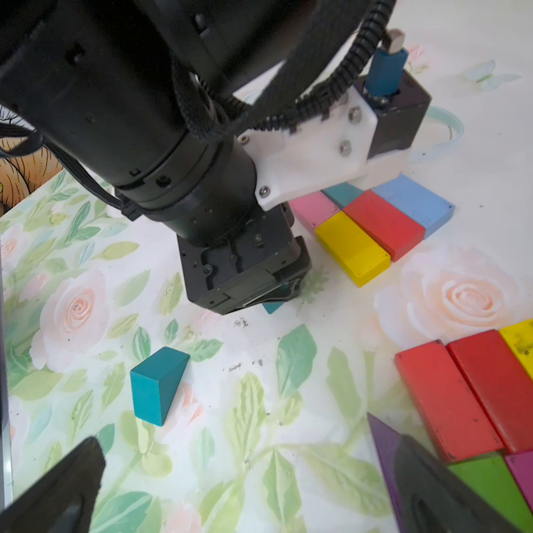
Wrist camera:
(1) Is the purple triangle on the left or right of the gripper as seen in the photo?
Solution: right
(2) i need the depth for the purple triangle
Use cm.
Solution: about 16.3 centimetres
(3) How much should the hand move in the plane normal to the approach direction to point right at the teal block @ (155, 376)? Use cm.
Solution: 7.2 centimetres left and 7.9 centimetres down
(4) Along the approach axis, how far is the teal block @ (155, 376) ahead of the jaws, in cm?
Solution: about 11.2 centimetres
